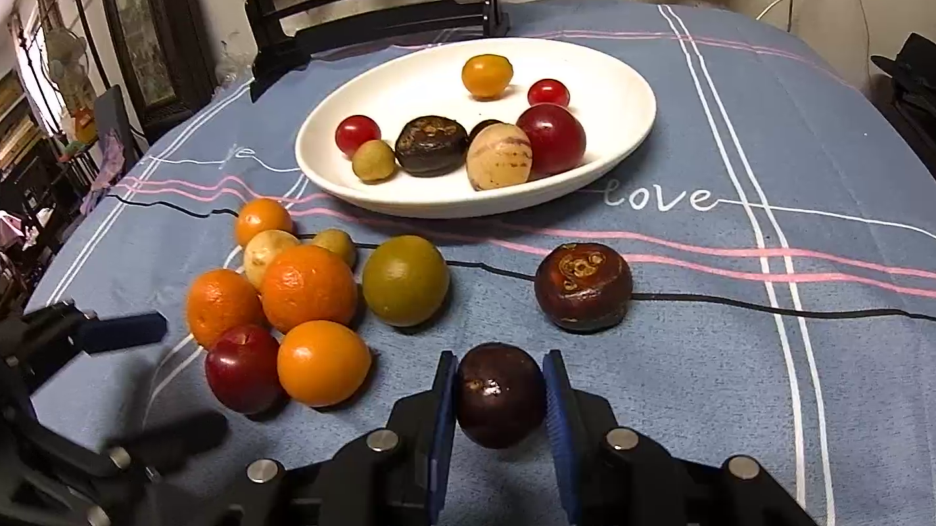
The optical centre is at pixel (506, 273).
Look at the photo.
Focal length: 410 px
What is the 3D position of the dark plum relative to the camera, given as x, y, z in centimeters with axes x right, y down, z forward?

[-0.1, 3.6, 10.4]

